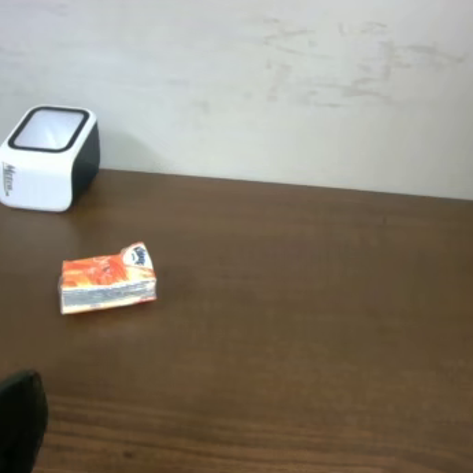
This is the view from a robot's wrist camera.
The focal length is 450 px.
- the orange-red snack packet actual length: 3 inches
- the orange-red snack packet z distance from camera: 14 inches
